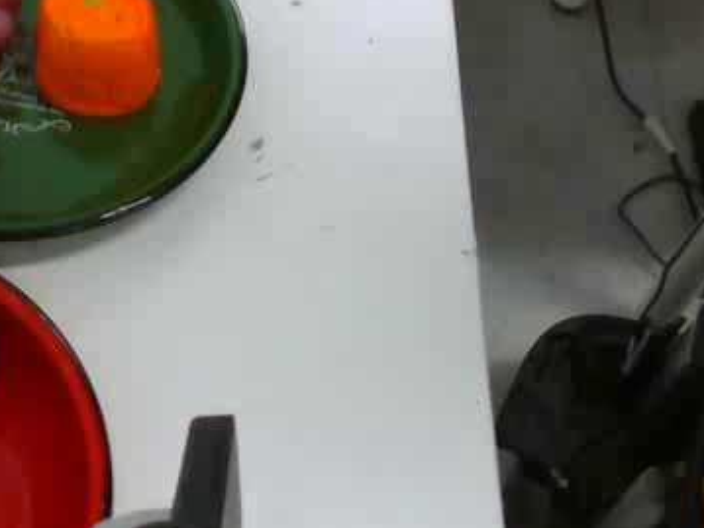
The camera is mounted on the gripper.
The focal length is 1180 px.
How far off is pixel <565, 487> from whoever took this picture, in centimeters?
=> 95.9 cm.
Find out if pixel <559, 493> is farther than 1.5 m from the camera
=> No.
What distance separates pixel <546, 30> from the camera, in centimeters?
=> 145.4 cm.
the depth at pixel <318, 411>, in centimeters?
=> 51.3 cm.
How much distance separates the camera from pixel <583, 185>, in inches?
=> 52.3 in.
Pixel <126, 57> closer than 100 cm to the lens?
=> Yes.
